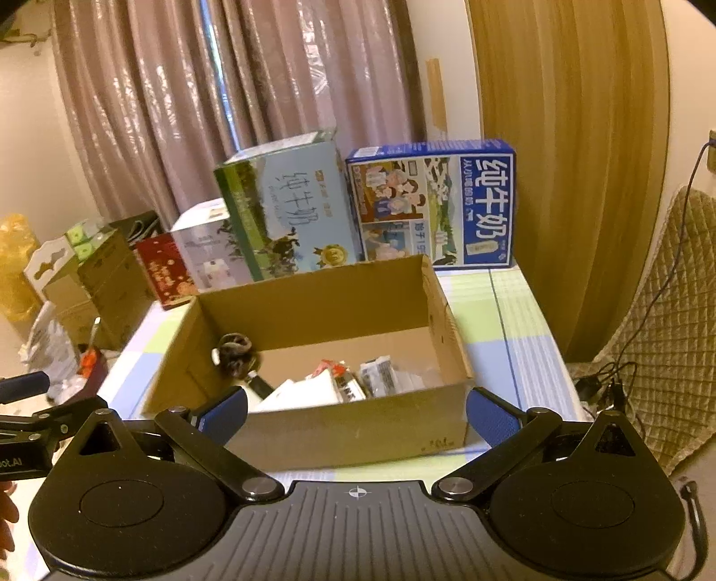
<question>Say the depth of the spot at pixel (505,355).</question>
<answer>43.5 cm</answer>
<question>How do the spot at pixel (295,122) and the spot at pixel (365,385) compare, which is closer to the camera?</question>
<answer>the spot at pixel (365,385)</answer>
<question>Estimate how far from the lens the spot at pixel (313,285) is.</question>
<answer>44.9 cm</answer>
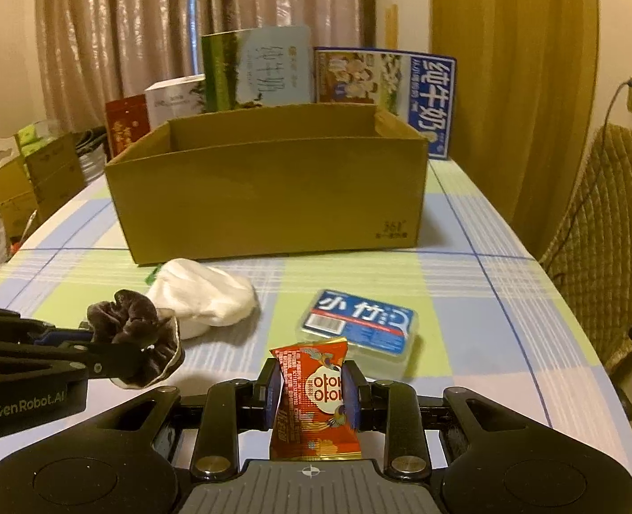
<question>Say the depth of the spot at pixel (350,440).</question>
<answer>11.9 cm</answer>
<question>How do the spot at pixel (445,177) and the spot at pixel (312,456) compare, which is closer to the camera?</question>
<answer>the spot at pixel (312,456)</answer>
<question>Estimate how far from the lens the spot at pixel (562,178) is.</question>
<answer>75.9 cm</answer>
